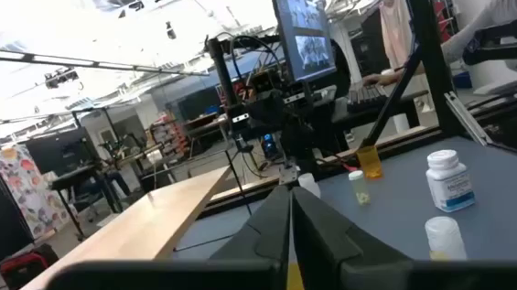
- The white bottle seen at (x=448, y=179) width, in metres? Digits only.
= 0.054
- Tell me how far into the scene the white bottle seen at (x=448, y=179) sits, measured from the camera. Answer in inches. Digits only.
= 17.0
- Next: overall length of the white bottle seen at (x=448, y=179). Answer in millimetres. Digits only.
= 91
